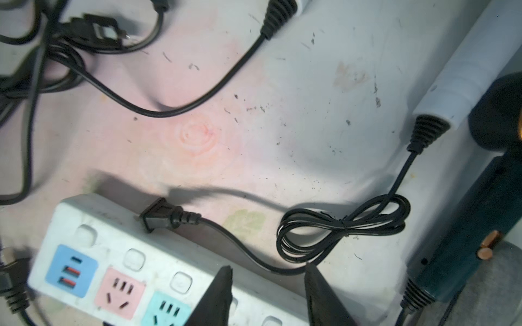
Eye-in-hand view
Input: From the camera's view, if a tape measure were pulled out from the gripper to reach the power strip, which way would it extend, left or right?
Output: Left.
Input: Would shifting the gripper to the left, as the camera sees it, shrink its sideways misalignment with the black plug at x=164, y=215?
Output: Yes.
